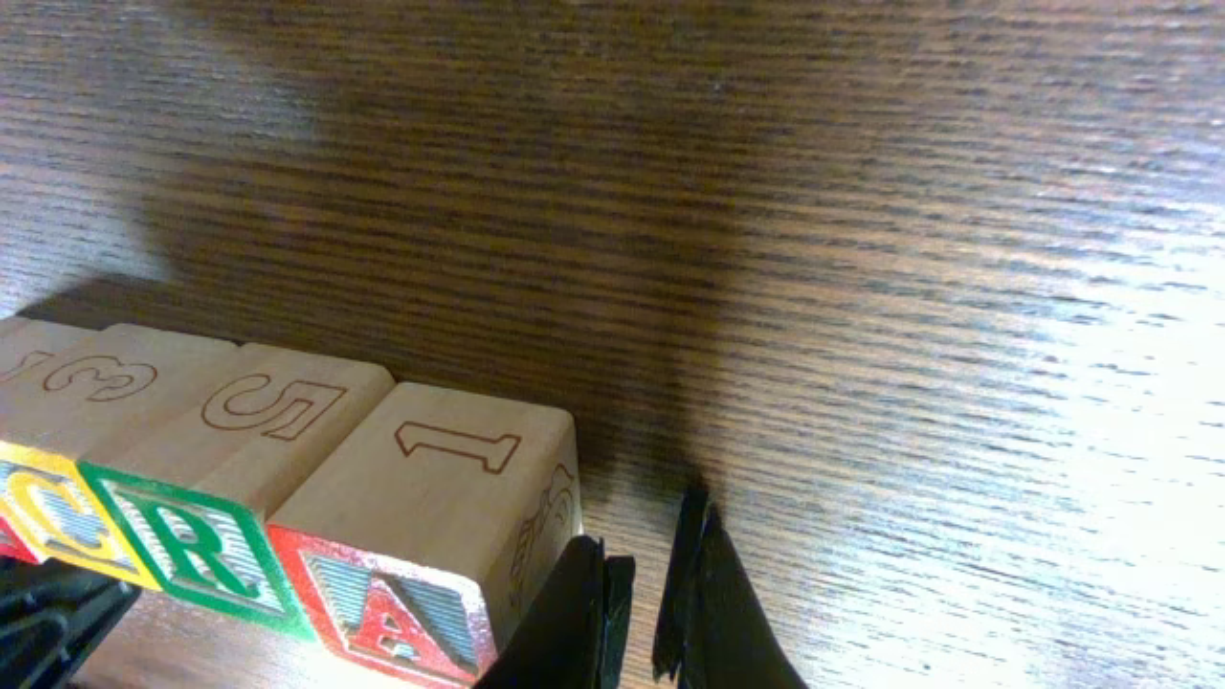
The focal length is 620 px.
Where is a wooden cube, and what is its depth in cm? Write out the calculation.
Pixel: (83, 399)
Opposite edges: (55, 556), (129, 327)
Apparent size = √((129 - 55)² + (556 - 327)²) = 241 px
True size ≈ 3.9 cm
Depth = focal length · true size / apparent size = 620 · 3.9 / 241 = 10.0 cm
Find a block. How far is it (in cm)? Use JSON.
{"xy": [418, 534], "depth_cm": 7.4}
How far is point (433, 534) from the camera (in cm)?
7.4
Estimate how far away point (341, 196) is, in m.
0.084
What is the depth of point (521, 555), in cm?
7.9
